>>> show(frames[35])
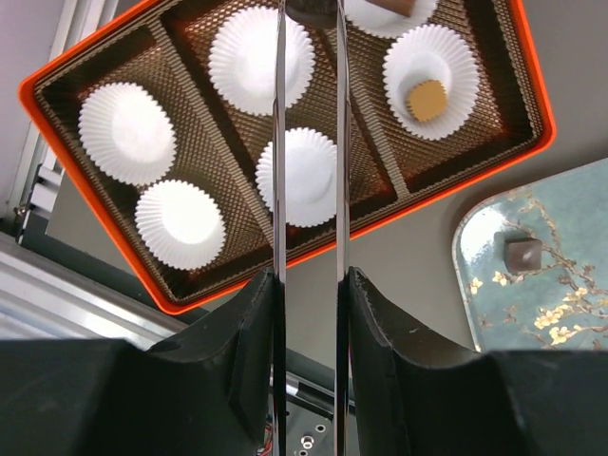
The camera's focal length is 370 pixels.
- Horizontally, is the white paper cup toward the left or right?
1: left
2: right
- 2
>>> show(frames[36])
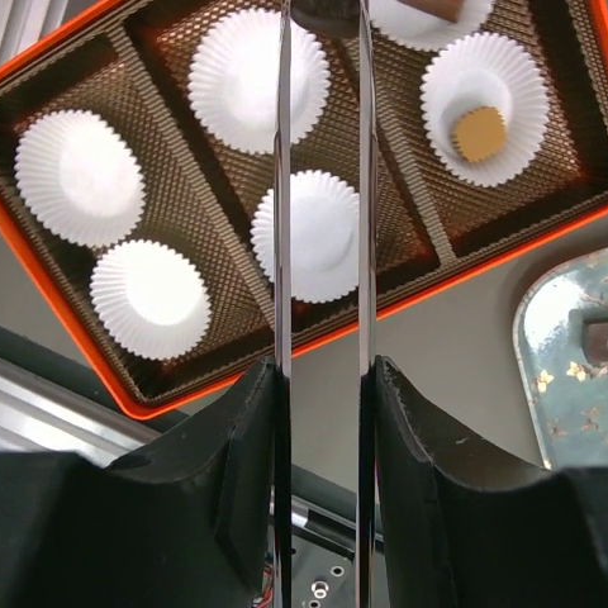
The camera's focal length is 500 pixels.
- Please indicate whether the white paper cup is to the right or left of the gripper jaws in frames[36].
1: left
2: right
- 2
